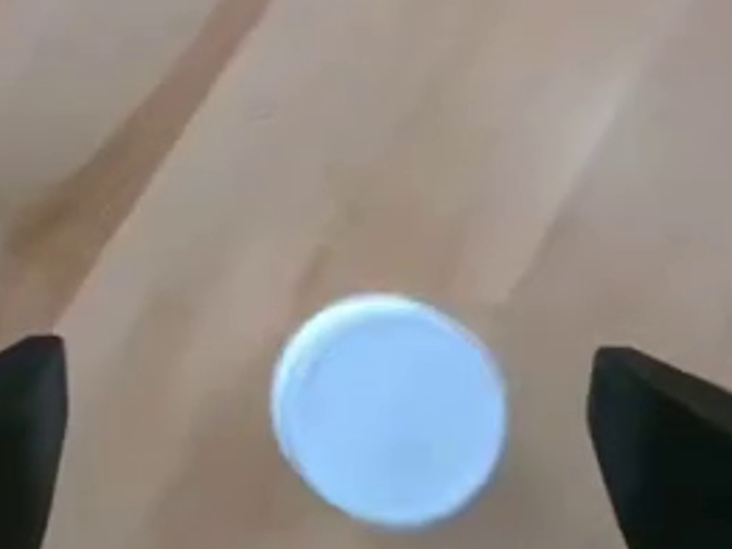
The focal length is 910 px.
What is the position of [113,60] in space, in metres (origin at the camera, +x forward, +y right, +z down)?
(0.215, -0.062, -0.052)

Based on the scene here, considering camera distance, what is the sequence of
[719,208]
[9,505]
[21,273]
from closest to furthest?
[9,505]
[21,273]
[719,208]

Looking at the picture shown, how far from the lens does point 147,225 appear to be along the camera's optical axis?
0.21 meters

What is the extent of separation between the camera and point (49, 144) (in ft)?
0.69

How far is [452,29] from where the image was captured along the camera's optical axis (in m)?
0.23

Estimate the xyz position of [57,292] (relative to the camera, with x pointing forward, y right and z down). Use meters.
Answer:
(0.209, -0.074, 0.004)

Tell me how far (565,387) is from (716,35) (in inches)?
3.74

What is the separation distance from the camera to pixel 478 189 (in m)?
0.22

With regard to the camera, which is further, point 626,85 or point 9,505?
point 626,85

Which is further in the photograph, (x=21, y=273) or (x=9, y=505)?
(x=21, y=273)

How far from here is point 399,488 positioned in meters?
0.14

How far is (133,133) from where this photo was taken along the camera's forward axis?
0.21 m

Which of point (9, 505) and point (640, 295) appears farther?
point (640, 295)

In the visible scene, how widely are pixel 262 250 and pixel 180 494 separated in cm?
6.0

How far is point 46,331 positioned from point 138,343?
0.02 meters

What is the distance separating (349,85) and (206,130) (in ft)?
0.12

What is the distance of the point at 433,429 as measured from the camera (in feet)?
0.48

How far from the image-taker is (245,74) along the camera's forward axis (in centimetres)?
21.8

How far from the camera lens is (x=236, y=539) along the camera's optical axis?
0.690 ft

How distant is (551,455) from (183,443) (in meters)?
0.09

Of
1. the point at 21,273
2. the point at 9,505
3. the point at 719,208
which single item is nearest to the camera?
the point at 9,505

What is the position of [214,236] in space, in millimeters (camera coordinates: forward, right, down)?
(215, -37, -9)

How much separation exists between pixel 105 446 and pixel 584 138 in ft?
0.45
